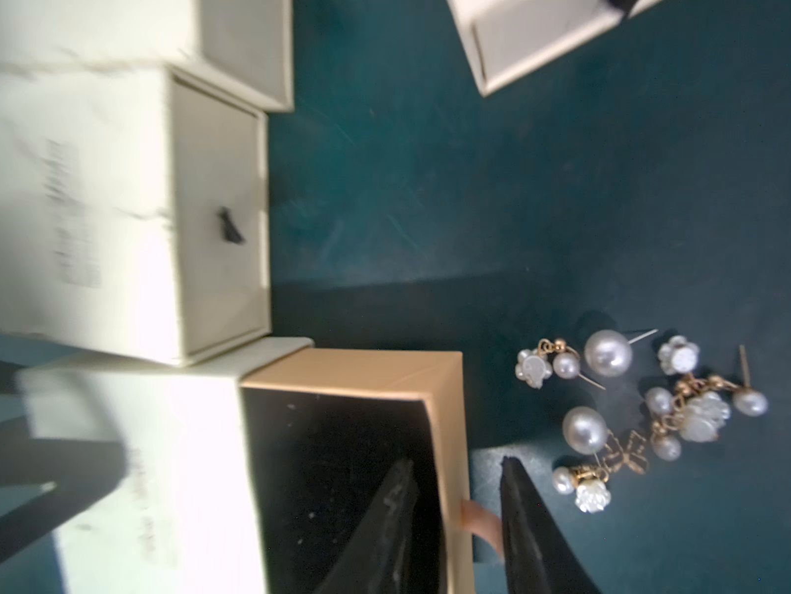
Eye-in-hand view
gripper advance to level with the box at pixel column 119, row 162 - 3.9 cm.
offset from gripper axis to the box at pixel column 119, row 162 - 9.5 cm left, then 7.6 cm up.
